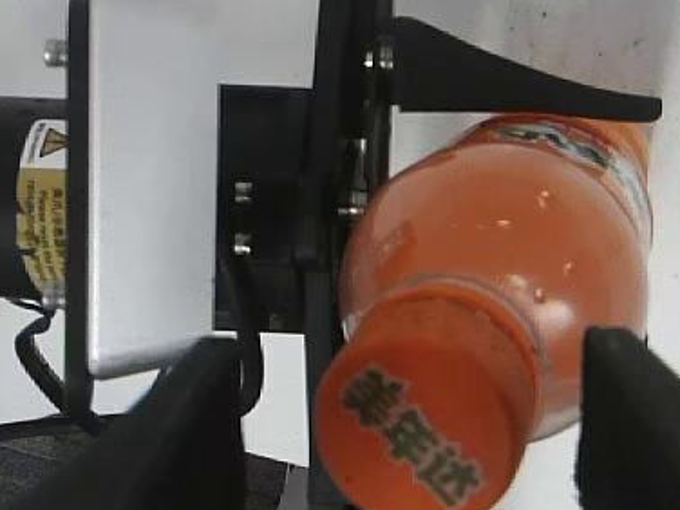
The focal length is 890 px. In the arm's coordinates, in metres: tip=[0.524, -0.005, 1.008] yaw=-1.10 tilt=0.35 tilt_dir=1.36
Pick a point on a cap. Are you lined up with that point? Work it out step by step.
Cap: at (422, 427)
Where the gripper would land: (413, 397)
Gap right in the image ≈ 0.003 m
Gap up in the image ≈ 0.000 m
Image right, in the arm's axes = (cos(yaw), sin(yaw)) = (cos(-1.10), sin(-1.10)) = (0.454, -0.891)
Image up, in the arm's axes = (-sin(yaw), cos(yaw)) = (0.891, 0.454)
Move = gap right × image right + gap up × image up = 0.003 × (0.454, -0.891) + 0.000 × (0.891, 0.454) = (0.001, -0.003) m
New position = tip + move = (0.524, -0.005) + (0.001, -0.003) = (0.525, -0.008) m
Distance to move = √(0.001² + (-0.003)²) = 0.003 m
Lined up (within 0.02 m)? 0.003 < 0.02, so yes
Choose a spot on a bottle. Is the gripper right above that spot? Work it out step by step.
Bottle: at (534, 234)
Where the gripper would land: (413, 397)
Gap right in the image ≈ 0.012 m
Gap up in the image ≈ 0.016 m
Image right, in the arm's axes = (cos(yaw), sin(yaw)) = (cos(-1.10), sin(-1.10)) = (0.454, -0.891)
Image up, in the arm's axes = (-sin(yaw), cos(yaw)) = (0.891, 0.454)
Move = gap right × image right + gap up × image up = 0.012 × (0.454, -0.891) + 0.016 × (0.891, 0.454) = (0.020, -0.003) m
New position = tip + move = (0.524, -0.005) + (0.020, -0.003) = (0.544, -0.008) m
Distance to move = √(0.020² + (-0.003)²) = 0.02022 m
Lined up (within 0.02 m)? 0.02022 ≥ 0.02, so no
